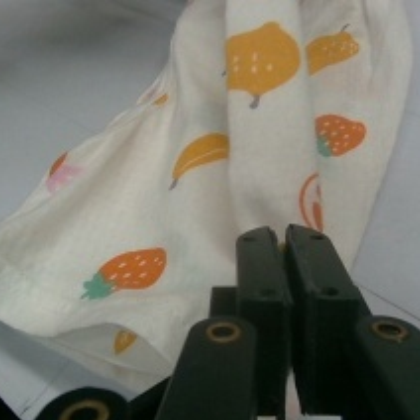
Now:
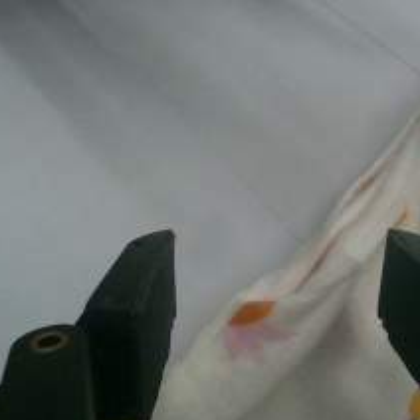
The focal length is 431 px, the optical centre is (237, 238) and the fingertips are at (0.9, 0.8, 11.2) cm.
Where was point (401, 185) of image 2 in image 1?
[162, 89]
